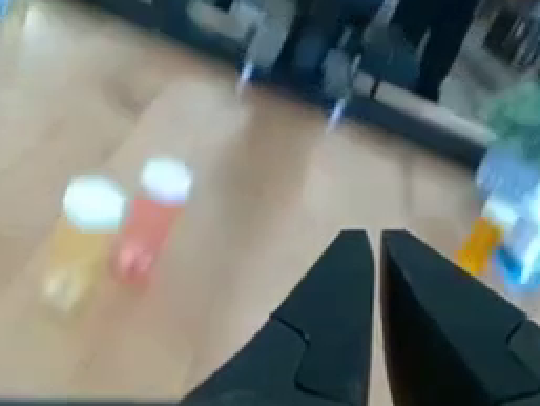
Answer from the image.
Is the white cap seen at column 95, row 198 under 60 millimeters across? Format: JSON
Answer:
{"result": true}
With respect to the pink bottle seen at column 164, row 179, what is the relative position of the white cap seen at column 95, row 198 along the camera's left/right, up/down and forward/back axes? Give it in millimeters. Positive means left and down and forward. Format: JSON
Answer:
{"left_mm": 22, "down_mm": 7, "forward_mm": -48}
